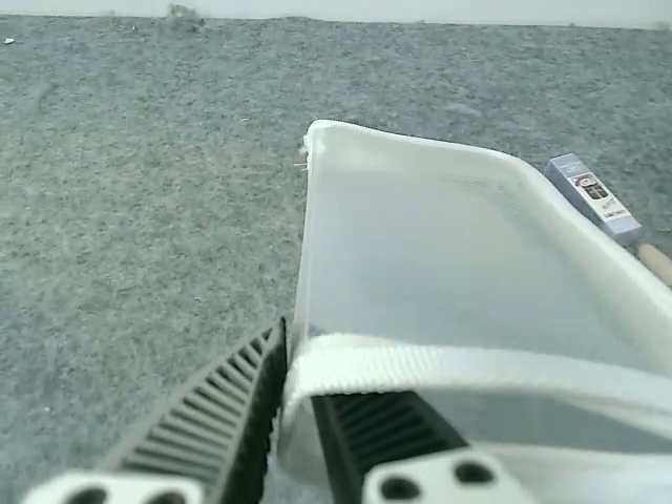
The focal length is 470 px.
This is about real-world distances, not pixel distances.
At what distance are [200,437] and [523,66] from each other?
1.287ft

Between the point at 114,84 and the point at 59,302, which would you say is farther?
the point at 114,84

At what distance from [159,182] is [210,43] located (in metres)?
0.165

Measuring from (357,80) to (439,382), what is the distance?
327 millimetres

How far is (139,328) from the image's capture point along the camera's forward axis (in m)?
0.249

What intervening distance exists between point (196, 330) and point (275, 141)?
15.4 cm

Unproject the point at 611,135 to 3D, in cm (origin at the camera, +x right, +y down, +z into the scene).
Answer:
(19.5, -8.6, 33.7)

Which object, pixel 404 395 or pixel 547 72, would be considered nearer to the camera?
pixel 404 395

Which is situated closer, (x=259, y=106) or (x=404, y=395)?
(x=404, y=395)

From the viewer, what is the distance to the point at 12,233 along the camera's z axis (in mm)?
292

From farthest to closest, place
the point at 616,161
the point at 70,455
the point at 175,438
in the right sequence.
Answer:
the point at 616,161 > the point at 70,455 > the point at 175,438

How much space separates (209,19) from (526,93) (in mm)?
287

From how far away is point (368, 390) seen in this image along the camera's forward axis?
3.83 inches

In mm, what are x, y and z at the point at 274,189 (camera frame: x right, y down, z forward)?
(-41, -44, 310)

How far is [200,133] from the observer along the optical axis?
34.2cm

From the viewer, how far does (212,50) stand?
403mm

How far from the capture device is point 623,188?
31.1cm

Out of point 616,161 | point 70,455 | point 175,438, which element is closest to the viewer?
point 175,438

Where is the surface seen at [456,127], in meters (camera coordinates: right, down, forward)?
(0.087, -0.094, 0.346)

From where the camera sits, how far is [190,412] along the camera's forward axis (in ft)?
0.297

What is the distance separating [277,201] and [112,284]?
0.355ft

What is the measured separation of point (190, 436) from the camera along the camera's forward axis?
0.085 meters

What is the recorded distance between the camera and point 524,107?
356mm
